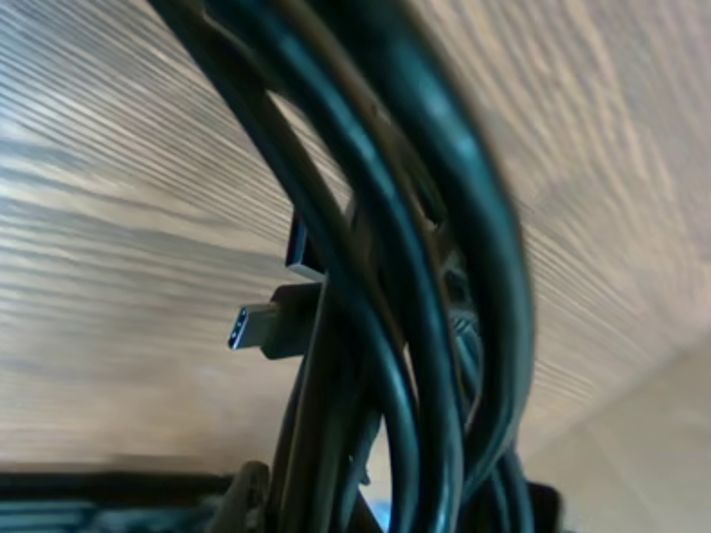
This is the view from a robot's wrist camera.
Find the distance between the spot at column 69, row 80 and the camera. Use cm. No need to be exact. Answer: Maybe 18 centimetres.
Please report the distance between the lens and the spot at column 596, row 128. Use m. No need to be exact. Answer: Looks like 0.32 metres.
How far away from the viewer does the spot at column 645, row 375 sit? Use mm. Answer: Maybe 782 millimetres.
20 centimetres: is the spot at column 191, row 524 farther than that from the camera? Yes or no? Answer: Yes
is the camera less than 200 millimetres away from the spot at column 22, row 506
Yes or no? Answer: No
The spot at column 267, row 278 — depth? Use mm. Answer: I'd estimate 292 millimetres.
